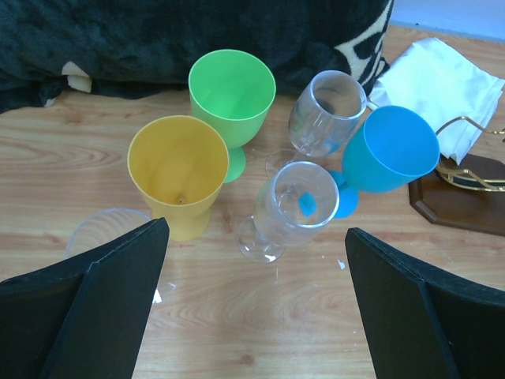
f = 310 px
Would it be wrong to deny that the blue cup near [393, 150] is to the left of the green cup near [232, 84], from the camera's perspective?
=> No
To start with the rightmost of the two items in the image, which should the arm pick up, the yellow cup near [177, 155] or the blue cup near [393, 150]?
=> The blue cup
